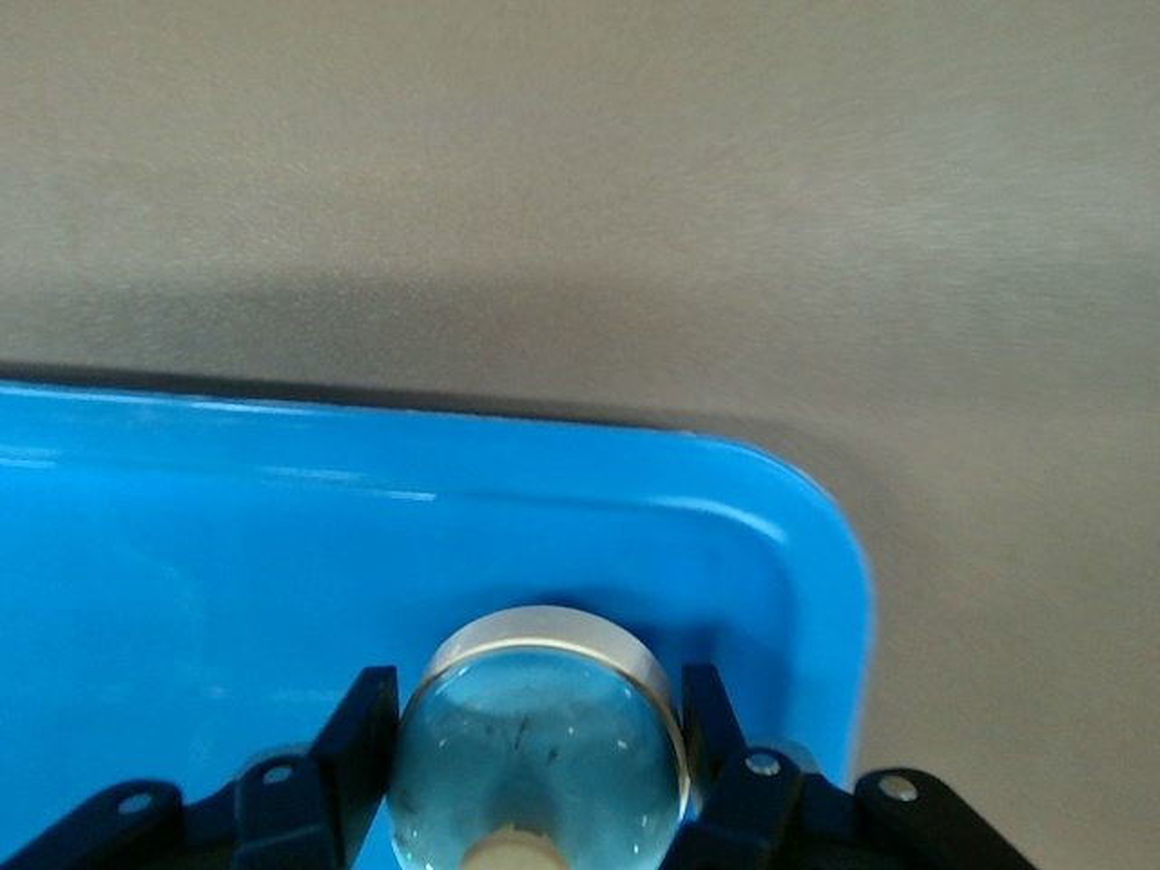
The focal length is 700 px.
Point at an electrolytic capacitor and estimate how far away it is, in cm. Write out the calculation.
Pixel: (539, 734)
Edge pixels: (397, 737), (682, 737)
Size in pixels = 682 - 397 = 285 px
Actual size: about 5.6 cm
Distance = focal length * actual size / size in pixels = 700 * 5.6 / 285 = 13.8 cm
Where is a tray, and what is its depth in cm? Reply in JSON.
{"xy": [220, 562], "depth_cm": 16.9}
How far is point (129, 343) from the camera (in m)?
0.162
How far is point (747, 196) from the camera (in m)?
0.149
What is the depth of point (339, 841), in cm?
11.4
